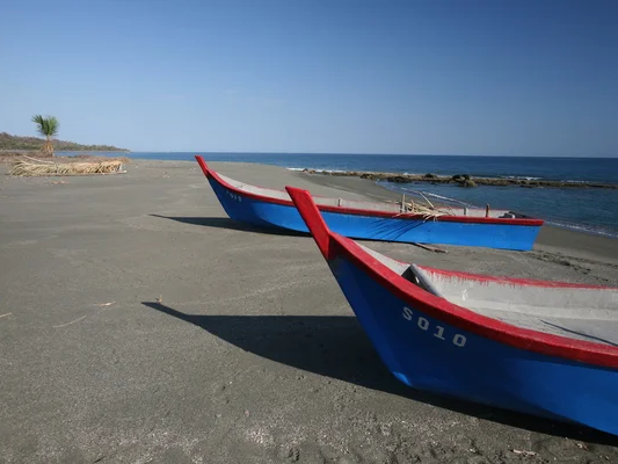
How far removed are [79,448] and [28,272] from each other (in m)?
4.46

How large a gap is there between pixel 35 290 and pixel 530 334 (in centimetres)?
583

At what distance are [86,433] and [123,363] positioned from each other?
3.08ft

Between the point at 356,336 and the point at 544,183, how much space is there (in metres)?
33.6

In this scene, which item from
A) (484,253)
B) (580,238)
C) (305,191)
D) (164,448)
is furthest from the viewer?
(580,238)

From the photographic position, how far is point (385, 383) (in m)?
3.49

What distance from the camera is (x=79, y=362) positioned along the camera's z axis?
3653mm

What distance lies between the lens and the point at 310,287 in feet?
19.4

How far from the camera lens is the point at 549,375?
8.54ft

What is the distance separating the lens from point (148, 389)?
330 centimetres

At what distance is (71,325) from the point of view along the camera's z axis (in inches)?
172

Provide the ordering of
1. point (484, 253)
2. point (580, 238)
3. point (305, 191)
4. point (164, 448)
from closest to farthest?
1. point (164, 448)
2. point (305, 191)
3. point (484, 253)
4. point (580, 238)

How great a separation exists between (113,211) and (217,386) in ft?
30.7

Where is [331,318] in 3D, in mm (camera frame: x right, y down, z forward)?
(266, 1057, 4847)

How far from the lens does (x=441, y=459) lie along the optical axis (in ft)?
8.81

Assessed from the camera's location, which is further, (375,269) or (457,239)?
(457,239)

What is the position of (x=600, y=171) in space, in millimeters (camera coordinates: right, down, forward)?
(44102, -9229, 61417)

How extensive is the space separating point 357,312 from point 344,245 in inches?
22.5

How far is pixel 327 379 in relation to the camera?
3.54 metres

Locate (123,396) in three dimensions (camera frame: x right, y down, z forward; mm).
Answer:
(-1519, 1342, 3188)

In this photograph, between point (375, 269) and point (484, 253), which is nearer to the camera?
point (375, 269)

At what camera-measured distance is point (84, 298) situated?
16.7 feet
